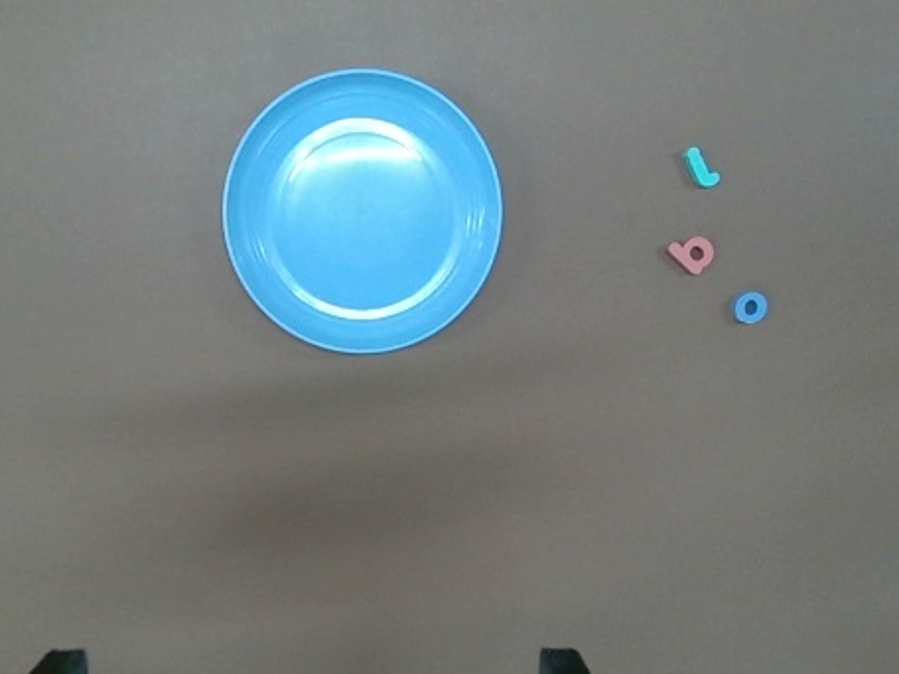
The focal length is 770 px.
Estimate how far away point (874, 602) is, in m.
0.65
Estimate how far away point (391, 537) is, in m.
0.62
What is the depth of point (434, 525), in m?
0.62
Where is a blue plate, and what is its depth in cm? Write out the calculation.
Position in the image: (361, 200)
Edges: (362, 69), (362, 351)
Apparent size = 351 - 69 = 282 px
Real size ≈ 19.8 cm
Distance from the camera = focal length · real size / apparent size = 770 · 19.8 / 282 = 54.1 cm
